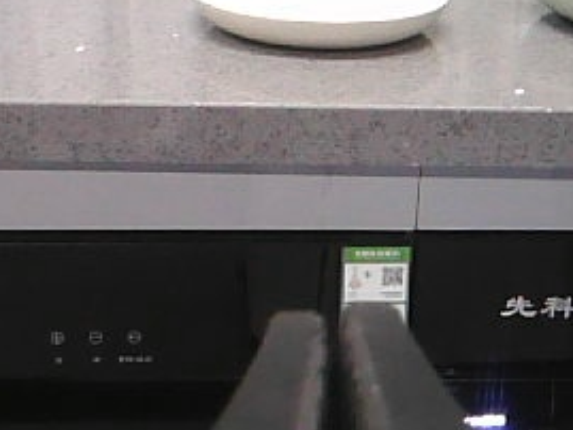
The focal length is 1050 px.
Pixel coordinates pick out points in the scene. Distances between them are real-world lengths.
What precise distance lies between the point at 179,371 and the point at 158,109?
18.6 centimetres

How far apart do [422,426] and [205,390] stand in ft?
2.106

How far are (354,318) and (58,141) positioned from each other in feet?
1.788

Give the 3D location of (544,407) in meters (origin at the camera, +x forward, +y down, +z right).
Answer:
(0.736, 0.131, 0.177)

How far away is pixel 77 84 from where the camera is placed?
0.661 meters

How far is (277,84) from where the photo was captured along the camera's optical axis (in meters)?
0.668

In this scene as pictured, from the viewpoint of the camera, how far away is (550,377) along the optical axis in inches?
28.59

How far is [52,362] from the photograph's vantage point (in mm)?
709

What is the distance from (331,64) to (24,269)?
0.238 metres

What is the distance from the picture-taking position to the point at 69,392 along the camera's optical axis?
2.358 feet

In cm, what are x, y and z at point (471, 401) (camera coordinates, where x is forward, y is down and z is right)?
(73.2, 12.6, 12.6)

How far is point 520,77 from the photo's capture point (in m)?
0.687

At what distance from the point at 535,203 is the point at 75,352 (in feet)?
1.025

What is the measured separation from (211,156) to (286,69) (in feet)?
0.301

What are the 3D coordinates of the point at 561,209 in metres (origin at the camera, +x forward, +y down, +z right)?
(0.673, -0.003, 0.176)

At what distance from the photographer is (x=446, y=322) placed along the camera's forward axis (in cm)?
70.7

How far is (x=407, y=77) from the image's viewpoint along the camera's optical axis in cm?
68.7

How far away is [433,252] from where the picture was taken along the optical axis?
68.5 centimetres
